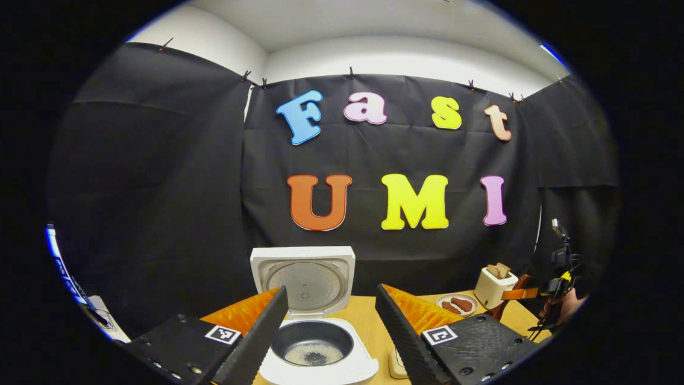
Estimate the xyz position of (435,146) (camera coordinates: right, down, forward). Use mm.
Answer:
(449, -256, 829)

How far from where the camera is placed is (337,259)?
381 mm

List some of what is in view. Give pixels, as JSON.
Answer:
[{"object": "white rice cooker", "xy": [316, 370]}, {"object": "beige container", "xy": [399, 364]}]

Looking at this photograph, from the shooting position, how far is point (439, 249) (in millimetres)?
801

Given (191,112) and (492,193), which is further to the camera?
(492,193)

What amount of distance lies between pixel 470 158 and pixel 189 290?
1.479 metres

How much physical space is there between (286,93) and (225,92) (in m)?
0.343

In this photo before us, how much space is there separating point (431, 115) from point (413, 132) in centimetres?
15.4

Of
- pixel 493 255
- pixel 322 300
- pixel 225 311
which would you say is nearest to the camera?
pixel 225 311

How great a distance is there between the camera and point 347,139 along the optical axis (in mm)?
891

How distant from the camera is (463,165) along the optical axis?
31.93 inches

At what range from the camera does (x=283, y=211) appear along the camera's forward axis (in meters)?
0.895

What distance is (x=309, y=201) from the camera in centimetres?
89.1

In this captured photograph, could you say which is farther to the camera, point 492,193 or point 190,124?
point 492,193

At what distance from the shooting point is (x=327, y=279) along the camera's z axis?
1.281 ft

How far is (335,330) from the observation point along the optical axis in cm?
35.7

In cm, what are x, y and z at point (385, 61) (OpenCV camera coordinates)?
(27.5, -94.8, 92.6)

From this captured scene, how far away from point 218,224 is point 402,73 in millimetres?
1316
